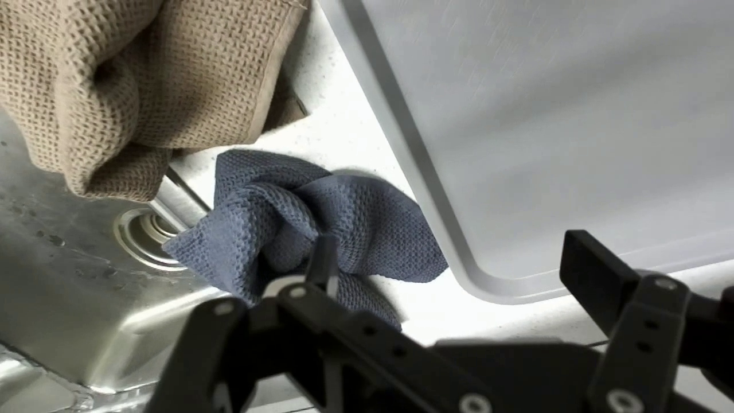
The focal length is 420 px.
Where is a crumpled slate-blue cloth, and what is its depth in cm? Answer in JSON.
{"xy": [367, 223], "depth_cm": 32.8}
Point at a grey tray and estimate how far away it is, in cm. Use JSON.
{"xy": [573, 144], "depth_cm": 29.1}
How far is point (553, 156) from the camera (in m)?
0.298
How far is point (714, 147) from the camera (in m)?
0.284
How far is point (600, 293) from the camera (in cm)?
13.4
